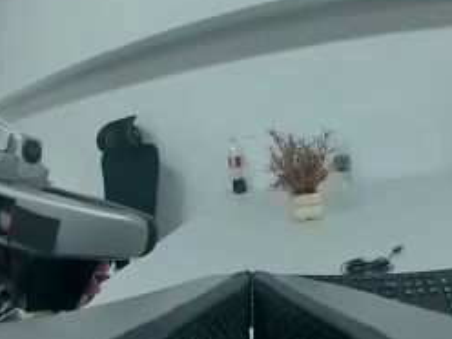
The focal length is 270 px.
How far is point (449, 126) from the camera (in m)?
0.942
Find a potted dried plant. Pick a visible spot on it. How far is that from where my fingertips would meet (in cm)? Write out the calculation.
Where the fingertips would meet: at (237, 274), depth: about 10.7 cm
Potted dried plant: at (297, 163), depth: about 76.6 cm
Ahead = object depth - fingertip depth = 76.6 - 10.7 = 65.9 cm
Right of the fingertips: about 12.9 cm
Down from the fingertips: about -0.2 cm
Total distance = sqrt(ahead^2 + right^2 + down^2) = sqrt(65.9^2 + 12.9^2 + (-0.2)^2) = 67.2 cm
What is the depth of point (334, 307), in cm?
8.5
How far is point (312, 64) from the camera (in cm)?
106.7
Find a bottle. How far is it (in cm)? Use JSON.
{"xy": [237, 164], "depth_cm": 116.3}
